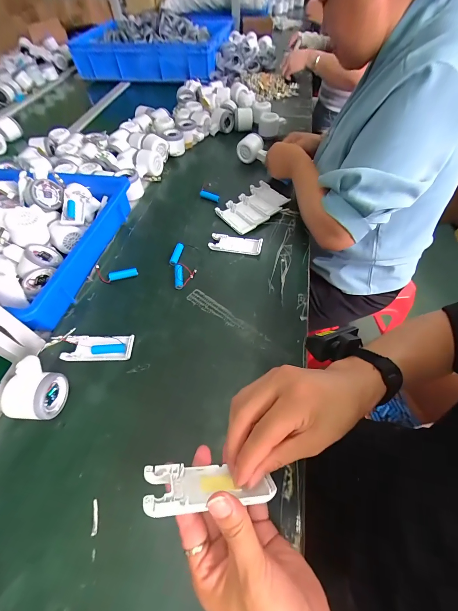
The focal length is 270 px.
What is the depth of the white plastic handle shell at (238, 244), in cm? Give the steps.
Opposite edges: (208, 242), (261, 249)
Real span ~ 10.6 cm
Apparent span = sqrt((261 - 208)**2 + (249 - 242)**2) = 53 px
Depth = focal length * real span / apparent span = 270 * 10.6 / 53 = 54.0 cm
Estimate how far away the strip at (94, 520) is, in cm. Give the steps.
Opposite edges: (96, 498), (93, 536)
Real span ~ 4.3 cm
Apparent span = sqrt((96 - 93)**2 + (536 - 498)**2) = 38 px
Depth = focal length * real span / apparent span = 270 * 4.3 / 38 = 30.6 cm
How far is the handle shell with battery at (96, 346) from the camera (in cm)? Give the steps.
Opposite edges: (60, 353), (131, 352)
Real span ~ 11.0 cm
Apparent span = sqrt((131 - 60)**2 + (353 - 352)**2) = 71 px
Depth = focal length * real span / apparent span = 270 * 11.0 / 71 = 41.8 cm
